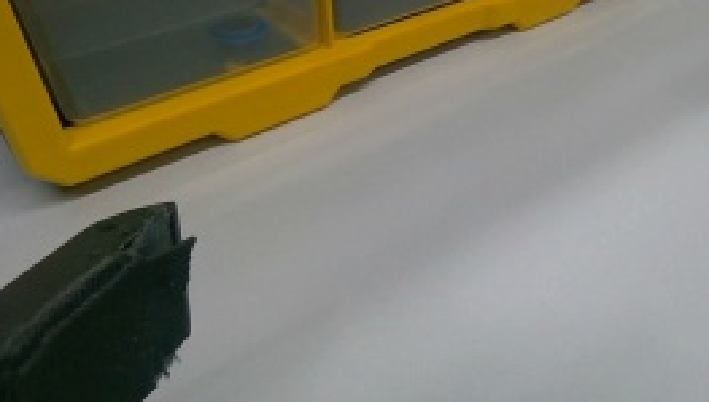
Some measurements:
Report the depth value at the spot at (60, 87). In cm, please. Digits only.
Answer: 22.6
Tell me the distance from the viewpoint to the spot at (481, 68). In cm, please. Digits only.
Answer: 31.4
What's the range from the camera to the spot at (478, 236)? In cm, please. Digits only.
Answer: 21.6
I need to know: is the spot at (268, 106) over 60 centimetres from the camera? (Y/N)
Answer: N
